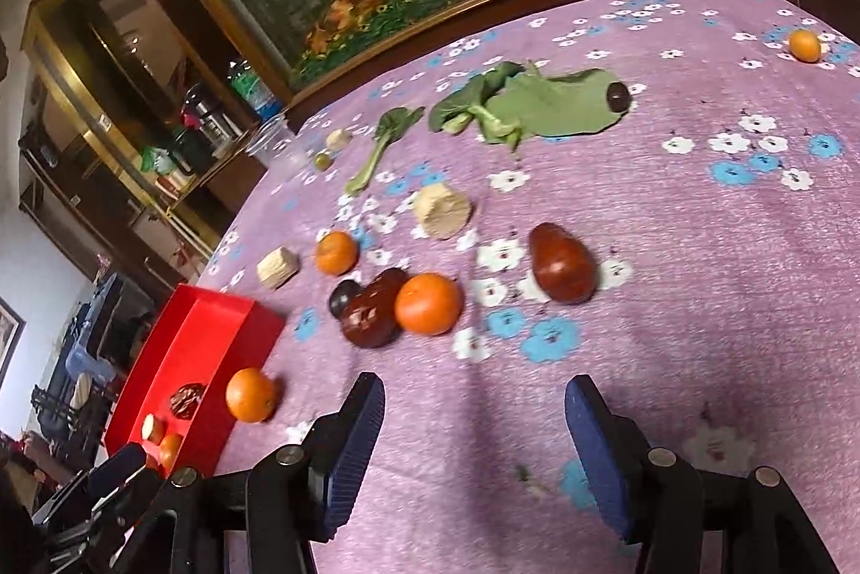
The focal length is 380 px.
| required jaw opening for the red date | 2.8 cm |
| the red date distance to camera | 16.2 cm |
| the dark red fruit depth value | 19.9 cm |
